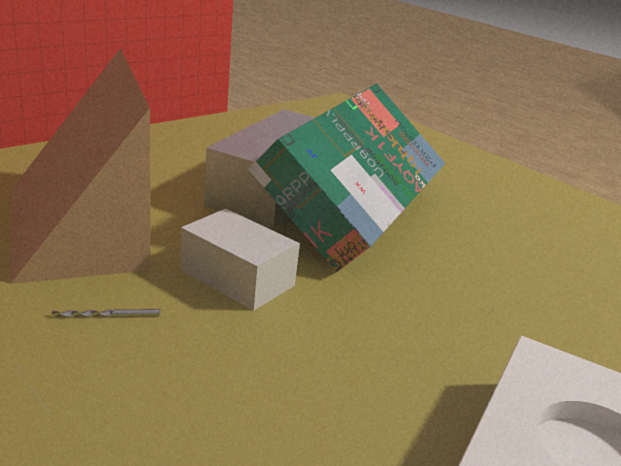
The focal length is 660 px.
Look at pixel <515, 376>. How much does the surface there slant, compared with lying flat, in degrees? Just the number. 0
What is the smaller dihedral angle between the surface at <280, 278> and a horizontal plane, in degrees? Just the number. 90
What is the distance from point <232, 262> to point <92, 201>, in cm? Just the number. 8.7
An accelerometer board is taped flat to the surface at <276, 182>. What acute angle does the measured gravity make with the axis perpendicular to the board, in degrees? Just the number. 90
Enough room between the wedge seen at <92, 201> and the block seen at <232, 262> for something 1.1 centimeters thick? yes
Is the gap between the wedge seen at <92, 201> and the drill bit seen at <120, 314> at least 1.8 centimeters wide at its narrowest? yes
